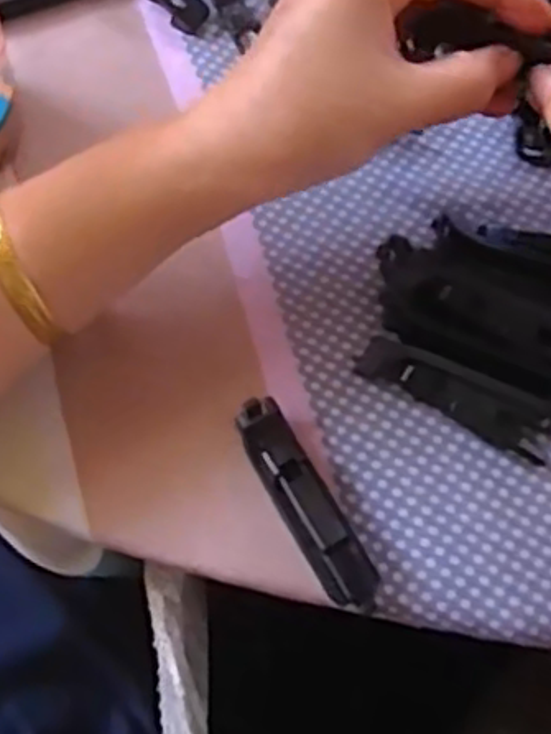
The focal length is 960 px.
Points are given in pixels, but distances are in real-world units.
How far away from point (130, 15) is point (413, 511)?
0.763 ft

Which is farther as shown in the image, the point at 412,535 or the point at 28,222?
the point at 412,535

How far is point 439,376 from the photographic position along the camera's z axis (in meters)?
0.336

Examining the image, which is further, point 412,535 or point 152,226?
point 412,535

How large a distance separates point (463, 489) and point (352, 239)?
0.100m

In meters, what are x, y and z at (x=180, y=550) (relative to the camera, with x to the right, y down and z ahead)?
(-0.033, 0.061, 0.338)

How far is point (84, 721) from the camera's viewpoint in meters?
0.552

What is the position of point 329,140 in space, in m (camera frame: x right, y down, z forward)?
(0.017, -0.070, 0.288)

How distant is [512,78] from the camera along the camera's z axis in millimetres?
312

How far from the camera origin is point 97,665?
573 millimetres

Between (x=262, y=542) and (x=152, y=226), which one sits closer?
(x=152, y=226)

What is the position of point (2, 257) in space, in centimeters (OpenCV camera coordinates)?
(-8.6, -3.4, 29.3)

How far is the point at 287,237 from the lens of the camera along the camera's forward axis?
1.195 feet

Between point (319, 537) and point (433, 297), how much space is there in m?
0.089

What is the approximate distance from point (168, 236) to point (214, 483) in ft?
0.298

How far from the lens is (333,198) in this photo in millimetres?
368

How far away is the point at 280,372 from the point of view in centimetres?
35.1

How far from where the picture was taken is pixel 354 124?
28.6cm

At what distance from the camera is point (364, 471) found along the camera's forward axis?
34.2cm

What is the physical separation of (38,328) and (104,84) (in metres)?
0.126

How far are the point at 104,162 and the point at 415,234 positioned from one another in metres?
0.130
